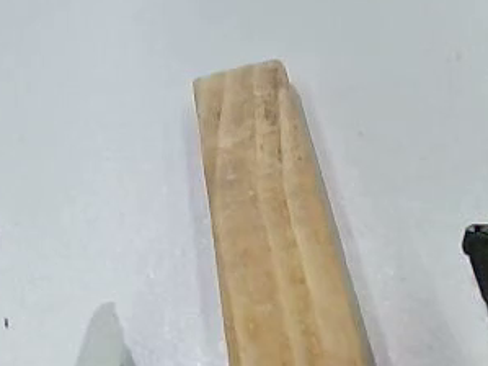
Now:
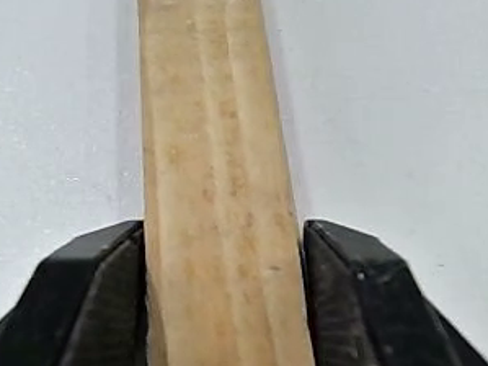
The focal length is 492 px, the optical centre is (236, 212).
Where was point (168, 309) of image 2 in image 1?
moved
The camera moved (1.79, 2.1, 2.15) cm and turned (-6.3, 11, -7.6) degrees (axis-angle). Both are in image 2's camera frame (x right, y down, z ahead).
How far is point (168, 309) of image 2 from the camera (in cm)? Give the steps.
Match in image 1: it moved, so can't triangulate
Estimated depth: about 8.4 cm
